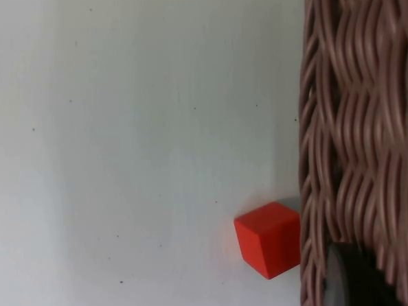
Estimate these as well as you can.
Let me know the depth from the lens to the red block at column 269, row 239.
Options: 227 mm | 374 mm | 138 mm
227 mm
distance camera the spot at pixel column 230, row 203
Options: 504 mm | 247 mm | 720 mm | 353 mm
247 mm
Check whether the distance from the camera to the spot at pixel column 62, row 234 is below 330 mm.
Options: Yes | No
Yes
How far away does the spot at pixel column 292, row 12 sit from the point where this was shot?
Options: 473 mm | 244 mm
244 mm
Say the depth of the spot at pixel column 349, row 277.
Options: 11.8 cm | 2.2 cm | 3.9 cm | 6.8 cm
11.8 cm
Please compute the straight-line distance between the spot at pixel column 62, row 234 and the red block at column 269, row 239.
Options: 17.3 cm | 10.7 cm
10.7 cm
